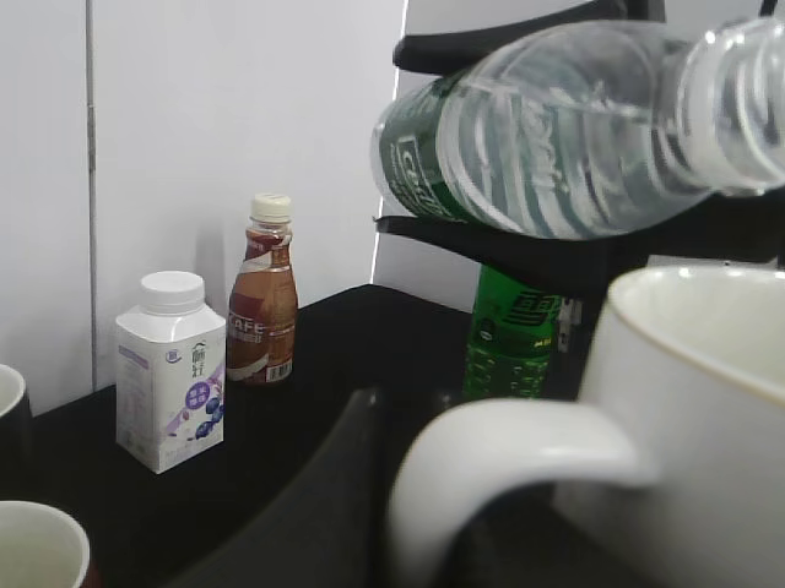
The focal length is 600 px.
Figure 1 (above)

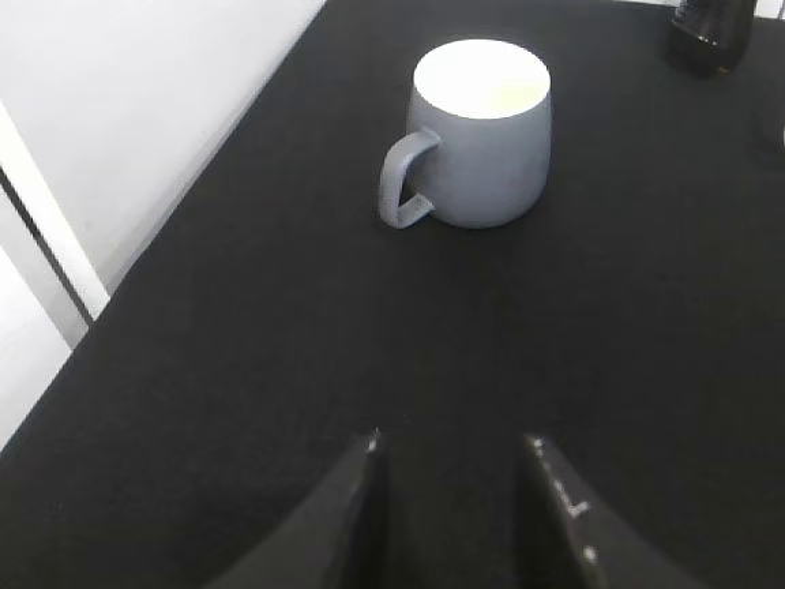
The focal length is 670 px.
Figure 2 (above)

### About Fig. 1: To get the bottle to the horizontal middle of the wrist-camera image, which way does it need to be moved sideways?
right

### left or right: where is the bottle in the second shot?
right

